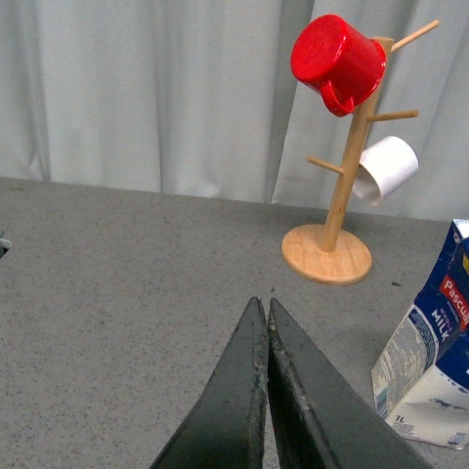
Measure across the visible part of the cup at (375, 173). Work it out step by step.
Real span ≈ 9.0 cm
Opposite edges: (355, 192), (407, 146)
Span in pixels = √((407 − 355)² + (192 − 146)²) = 69 px
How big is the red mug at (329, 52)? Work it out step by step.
Real span ≈ 9.1 cm
Opposite edges: (305, 28), (370, 93)
Span in pixels = √((370 − 305)² + (93 − 28)²) = 92 px
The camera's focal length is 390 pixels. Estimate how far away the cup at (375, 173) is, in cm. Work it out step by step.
Distance from the camera = focal length × real span ÷ span in pixels = 390 × 9.0 ÷ 69 = 50.9 cm
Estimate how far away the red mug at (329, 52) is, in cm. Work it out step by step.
Distance from the camera = focal length × real span ÷ span in pixels = 390 × 9.1 ÷ 92 = 38.6 cm
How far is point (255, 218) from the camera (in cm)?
64.4
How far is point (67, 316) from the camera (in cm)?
44.5
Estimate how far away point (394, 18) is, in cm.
51.9
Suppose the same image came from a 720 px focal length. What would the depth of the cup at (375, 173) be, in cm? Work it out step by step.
Distance from the camera = focal length × real span ÷ span in pixels = 720 × 9.0 ÷ 69 = 93.9 cm
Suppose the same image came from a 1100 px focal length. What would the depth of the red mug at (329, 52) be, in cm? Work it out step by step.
Distance from the camera = focal length × real span ÷ span in pixels = 1100 × 9.1 ÷ 92 = 108.8 cm
